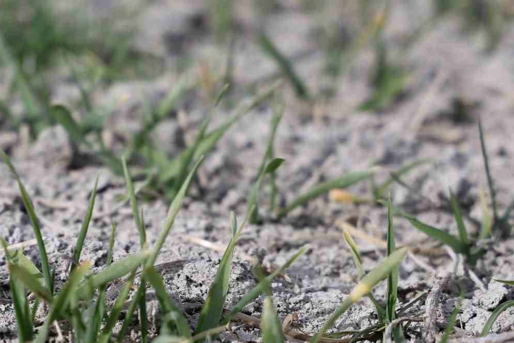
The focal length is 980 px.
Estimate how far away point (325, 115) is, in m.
0.609
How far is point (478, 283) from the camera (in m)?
0.449
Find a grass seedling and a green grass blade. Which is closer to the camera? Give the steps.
Grass seedling: at (147, 148), depth ≈ 50.2 cm
Green grass blade: at (393, 285), depth ≈ 40.6 cm
Depths: 40.6 < 50.2
Closer to the camera: green grass blade
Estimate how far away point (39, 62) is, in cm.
61.9
